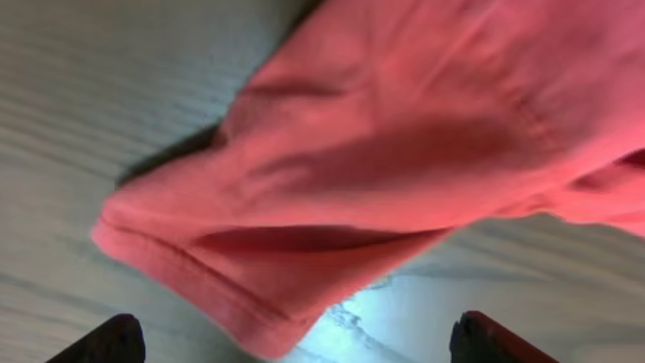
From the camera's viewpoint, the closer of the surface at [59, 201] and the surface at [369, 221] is the surface at [369, 221].
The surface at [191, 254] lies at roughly 0.199 meters from the camera.
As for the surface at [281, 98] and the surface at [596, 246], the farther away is the surface at [596, 246].
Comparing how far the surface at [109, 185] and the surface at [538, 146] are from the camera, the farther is the surface at [109, 185].
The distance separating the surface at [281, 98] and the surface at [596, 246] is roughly 0.153 meters.
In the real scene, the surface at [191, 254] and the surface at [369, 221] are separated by 0.080 meters, point to point.
